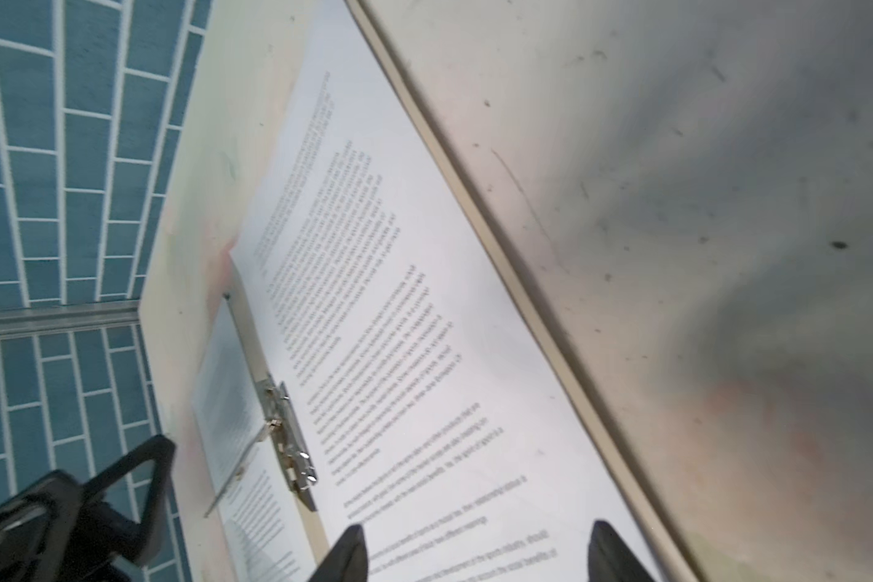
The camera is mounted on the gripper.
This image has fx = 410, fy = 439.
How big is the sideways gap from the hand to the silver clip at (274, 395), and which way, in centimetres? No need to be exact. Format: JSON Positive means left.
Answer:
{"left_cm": 14}
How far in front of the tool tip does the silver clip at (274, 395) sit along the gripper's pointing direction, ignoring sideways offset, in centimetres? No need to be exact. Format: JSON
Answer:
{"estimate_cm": 19}
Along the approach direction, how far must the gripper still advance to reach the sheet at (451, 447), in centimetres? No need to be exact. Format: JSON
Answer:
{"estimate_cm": 8}
